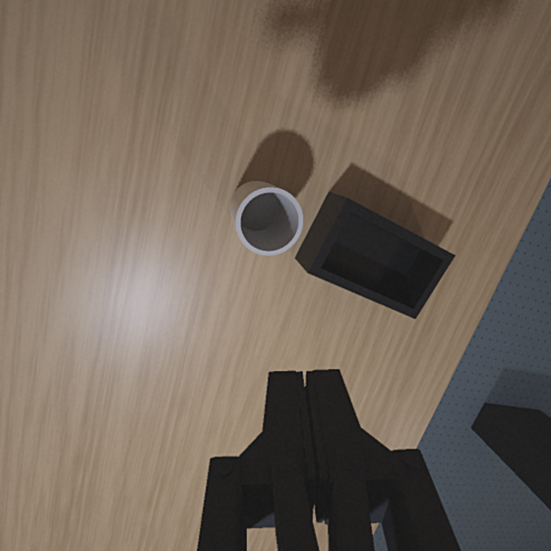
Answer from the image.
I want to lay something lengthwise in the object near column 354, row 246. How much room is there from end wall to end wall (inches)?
4

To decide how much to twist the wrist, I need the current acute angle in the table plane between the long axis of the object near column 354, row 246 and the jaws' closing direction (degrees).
28

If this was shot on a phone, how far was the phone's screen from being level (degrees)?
23

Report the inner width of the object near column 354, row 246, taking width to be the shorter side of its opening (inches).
2

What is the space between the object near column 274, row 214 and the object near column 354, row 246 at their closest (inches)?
1

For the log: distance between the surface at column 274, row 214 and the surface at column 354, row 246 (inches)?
3

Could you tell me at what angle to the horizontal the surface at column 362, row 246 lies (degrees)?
0

